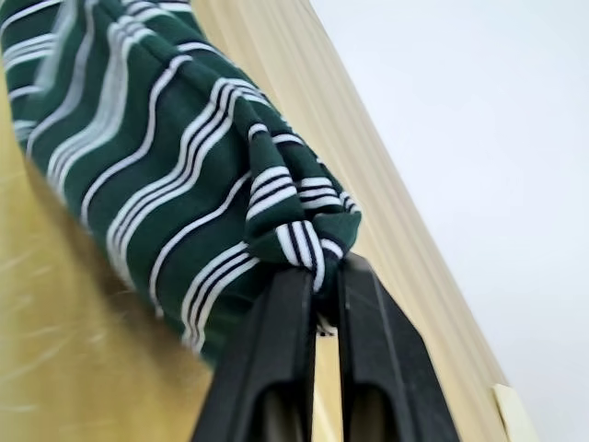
Tell me how far into the scene pixel (435, 182) sits, measured from the camera. [cm] -> Approximately 66.0 cm
I need to know which is nearer the camera, pixel (404, 163) or pixel (268, 286). -> Pixel (268, 286)
camera to pixel (124, 140) distance pls
[cm] -> Approximately 12.3 cm
Pixel (200, 333) further away than pixel (39, 44)? Yes or no? -> No
What's the distance to pixel (249, 139) from the camera position in cm? -> Approximately 9.5 cm
